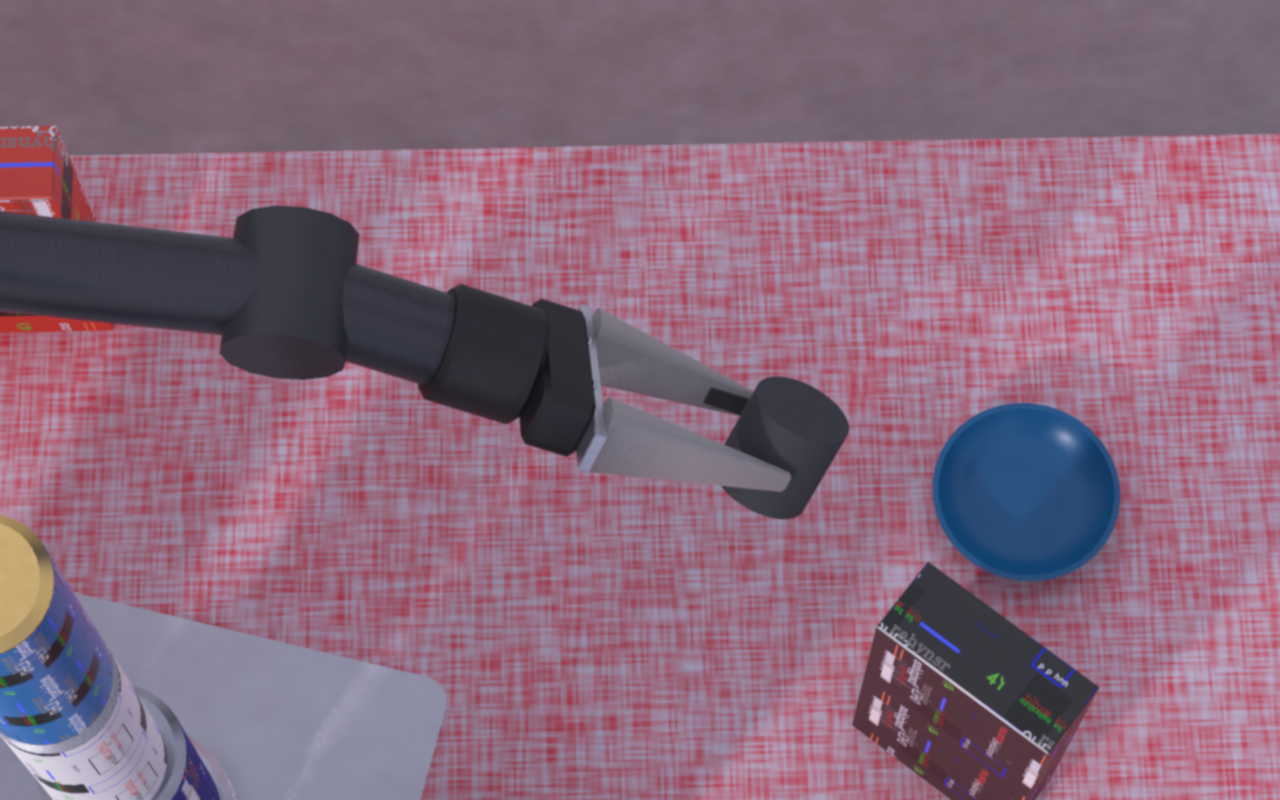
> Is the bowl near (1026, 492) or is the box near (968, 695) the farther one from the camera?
The bowl.
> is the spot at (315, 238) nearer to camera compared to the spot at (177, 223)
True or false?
True.
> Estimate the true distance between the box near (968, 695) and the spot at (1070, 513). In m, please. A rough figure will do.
0.2 m.
